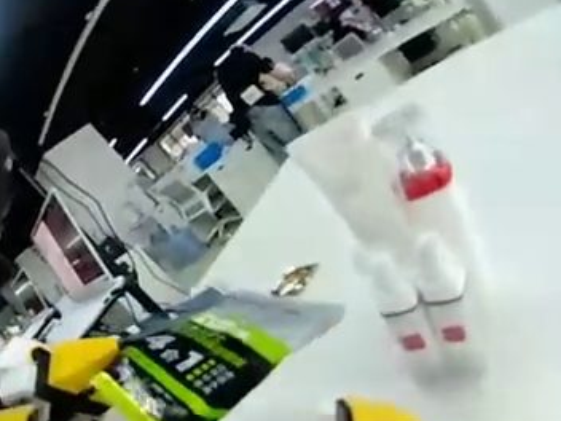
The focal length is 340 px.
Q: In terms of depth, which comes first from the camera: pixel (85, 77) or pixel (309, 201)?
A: Pixel (309, 201)
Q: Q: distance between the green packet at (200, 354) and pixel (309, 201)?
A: Around 1.9ft
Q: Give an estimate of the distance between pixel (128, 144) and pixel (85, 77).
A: Around 5.3ft
